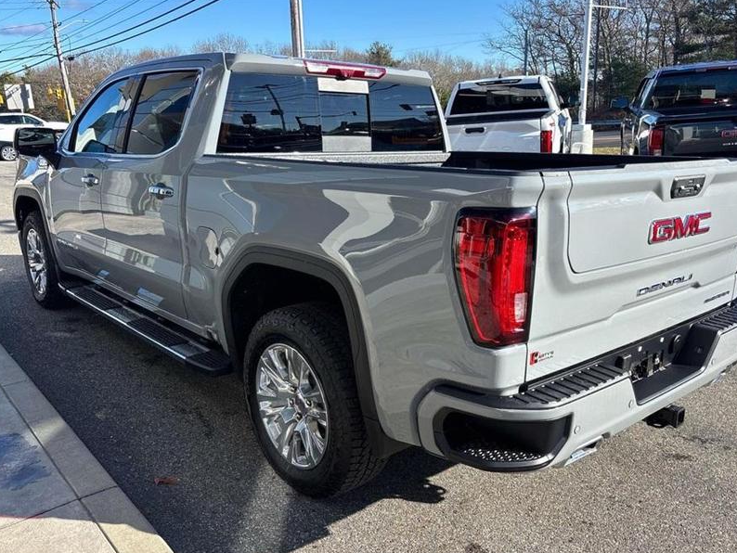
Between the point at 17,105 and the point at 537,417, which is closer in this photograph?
the point at 537,417

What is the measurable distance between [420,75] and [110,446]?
3.18 m

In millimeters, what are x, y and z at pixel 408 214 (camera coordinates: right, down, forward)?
(140, -212, 2288)

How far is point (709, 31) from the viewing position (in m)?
37.5

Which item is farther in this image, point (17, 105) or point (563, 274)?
point (17, 105)

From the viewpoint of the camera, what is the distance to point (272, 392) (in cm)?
317

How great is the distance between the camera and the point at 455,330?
221 centimetres

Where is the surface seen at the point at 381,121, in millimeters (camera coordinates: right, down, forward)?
(94, -1062, 4563)

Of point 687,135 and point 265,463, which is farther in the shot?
point 687,135

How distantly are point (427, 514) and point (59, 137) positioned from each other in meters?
4.33

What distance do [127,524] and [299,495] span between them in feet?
2.43

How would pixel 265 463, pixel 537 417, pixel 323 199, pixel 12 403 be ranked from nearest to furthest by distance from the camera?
pixel 537 417
pixel 323 199
pixel 265 463
pixel 12 403

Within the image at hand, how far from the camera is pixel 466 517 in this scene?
2.89 metres

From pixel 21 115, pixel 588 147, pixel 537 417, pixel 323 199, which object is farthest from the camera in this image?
pixel 21 115

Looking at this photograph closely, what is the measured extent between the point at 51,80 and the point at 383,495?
7548cm

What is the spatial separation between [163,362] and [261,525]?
2.20m

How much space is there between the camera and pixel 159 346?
3.79m

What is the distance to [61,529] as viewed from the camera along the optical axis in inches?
112

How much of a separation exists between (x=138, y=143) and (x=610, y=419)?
10.5 feet

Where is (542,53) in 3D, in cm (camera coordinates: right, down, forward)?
(1347, -1725, 5128)

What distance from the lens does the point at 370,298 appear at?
2.46 m

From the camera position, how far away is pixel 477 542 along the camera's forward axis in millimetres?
2717

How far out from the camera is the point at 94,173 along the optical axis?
15.1 feet
